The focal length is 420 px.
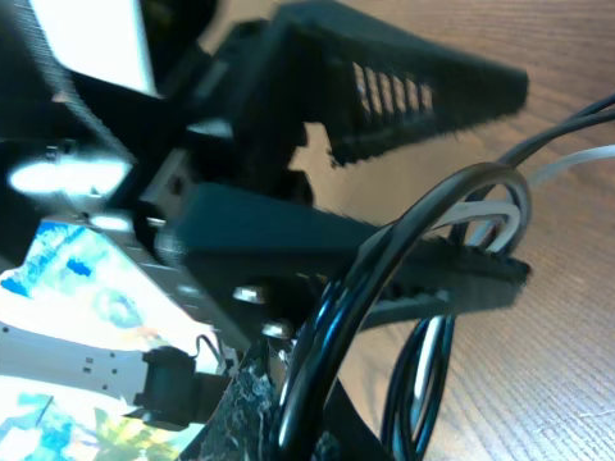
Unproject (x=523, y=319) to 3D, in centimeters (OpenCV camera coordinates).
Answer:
(14.0, 5.8, 28.0)

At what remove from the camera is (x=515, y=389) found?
0.271 m

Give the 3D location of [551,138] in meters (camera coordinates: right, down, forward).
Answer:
(0.168, -0.064, 0.299)

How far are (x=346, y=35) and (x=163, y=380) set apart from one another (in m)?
0.455

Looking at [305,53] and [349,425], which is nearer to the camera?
[349,425]

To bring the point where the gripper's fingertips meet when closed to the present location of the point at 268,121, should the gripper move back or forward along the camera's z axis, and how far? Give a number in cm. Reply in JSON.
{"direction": "forward", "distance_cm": 4.6}

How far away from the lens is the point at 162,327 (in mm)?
1117

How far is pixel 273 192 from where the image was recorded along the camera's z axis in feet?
0.506

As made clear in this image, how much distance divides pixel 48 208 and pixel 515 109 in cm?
18.2

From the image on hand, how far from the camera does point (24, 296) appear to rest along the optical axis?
0.969 m

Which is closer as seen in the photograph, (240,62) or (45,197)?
(240,62)

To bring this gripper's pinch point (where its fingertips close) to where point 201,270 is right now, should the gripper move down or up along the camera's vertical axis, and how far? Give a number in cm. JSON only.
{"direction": "up", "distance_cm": 2.5}

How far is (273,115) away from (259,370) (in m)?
0.094

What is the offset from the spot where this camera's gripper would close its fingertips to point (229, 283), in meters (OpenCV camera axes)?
(-0.012, -0.022, 0.005)

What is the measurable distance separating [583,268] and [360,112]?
185 mm

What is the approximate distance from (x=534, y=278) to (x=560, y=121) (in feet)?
0.366

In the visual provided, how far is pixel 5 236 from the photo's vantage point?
0.176 metres

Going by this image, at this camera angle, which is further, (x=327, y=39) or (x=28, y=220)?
(x=28, y=220)

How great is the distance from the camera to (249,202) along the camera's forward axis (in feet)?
0.328

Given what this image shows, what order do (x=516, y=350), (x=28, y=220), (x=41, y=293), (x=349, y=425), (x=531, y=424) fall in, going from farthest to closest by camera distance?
(x=41, y=293), (x=516, y=350), (x=531, y=424), (x=28, y=220), (x=349, y=425)

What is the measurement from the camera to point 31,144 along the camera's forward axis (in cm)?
15.5

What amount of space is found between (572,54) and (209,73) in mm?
287

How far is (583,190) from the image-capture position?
27.1 centimetres

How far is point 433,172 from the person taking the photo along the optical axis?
1.295 ft

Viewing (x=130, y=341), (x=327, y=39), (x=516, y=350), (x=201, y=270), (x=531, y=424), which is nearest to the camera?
(x=201, y=270)

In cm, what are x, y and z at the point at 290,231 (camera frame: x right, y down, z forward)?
(-0.4, 0.0, 9.6)

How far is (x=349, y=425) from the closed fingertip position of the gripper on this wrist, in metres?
0.037
